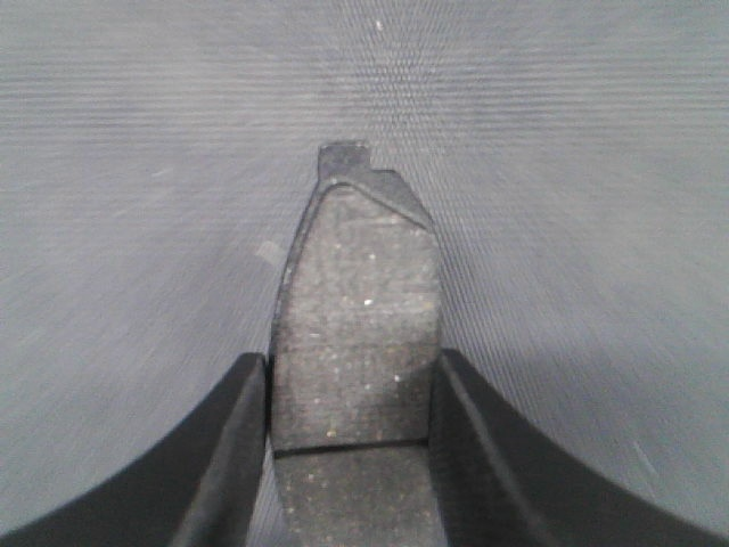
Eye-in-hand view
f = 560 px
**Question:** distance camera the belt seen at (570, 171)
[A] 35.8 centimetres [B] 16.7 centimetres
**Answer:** [B]

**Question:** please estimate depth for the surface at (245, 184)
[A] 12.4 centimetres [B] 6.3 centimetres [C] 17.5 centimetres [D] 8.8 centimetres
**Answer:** [C]

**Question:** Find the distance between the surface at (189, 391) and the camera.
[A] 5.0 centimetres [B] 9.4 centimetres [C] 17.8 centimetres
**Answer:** [C]

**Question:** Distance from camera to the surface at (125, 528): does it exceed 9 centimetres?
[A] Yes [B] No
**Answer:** [B]

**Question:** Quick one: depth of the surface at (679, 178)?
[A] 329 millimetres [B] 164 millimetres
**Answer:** [B]

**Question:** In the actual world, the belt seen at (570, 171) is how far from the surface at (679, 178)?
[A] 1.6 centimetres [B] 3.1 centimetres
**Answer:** [B]

